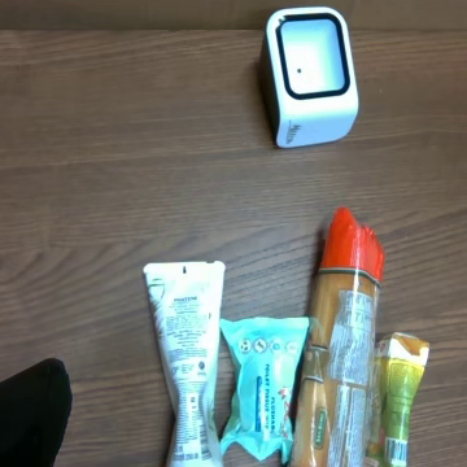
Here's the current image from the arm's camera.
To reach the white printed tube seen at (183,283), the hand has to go left.
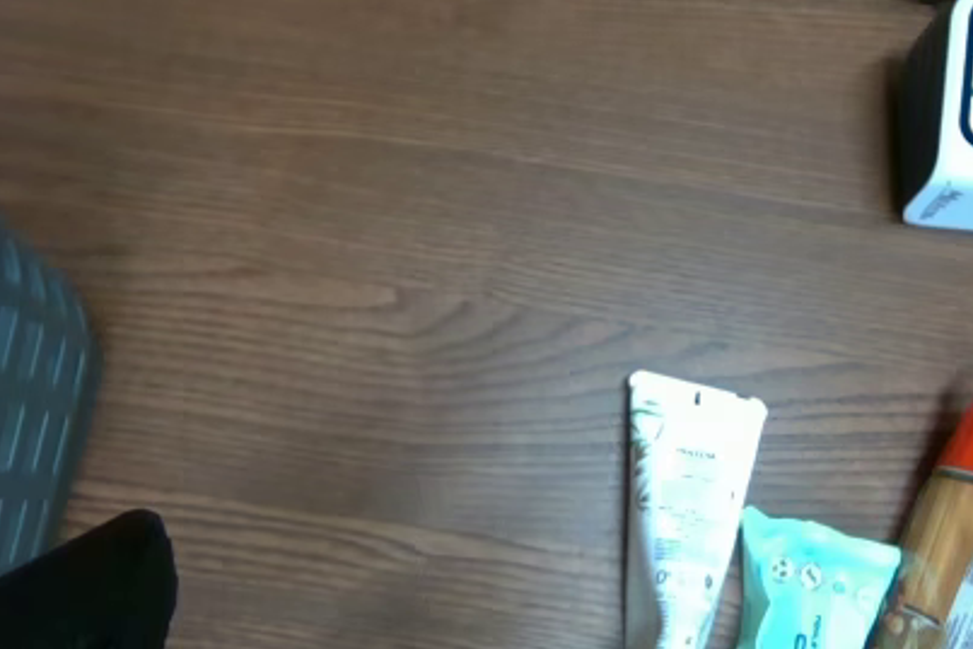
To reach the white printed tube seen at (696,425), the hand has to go right.
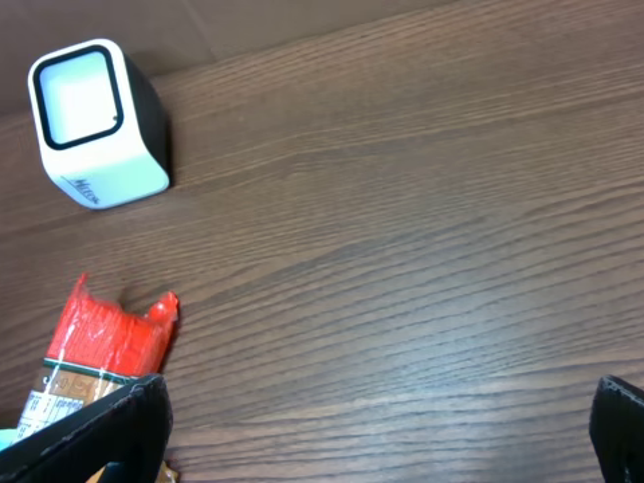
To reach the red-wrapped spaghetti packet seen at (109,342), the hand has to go left.
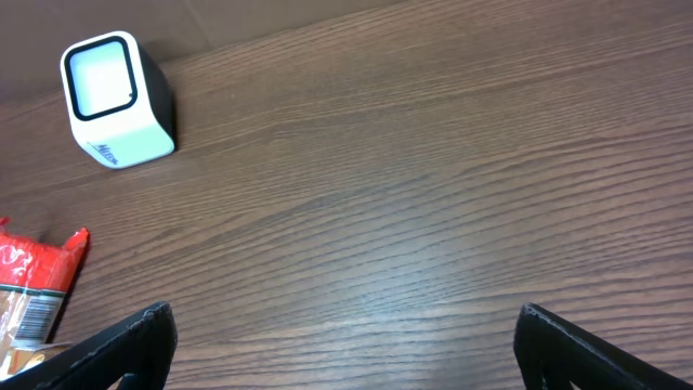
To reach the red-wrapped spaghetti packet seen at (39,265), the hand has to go left.
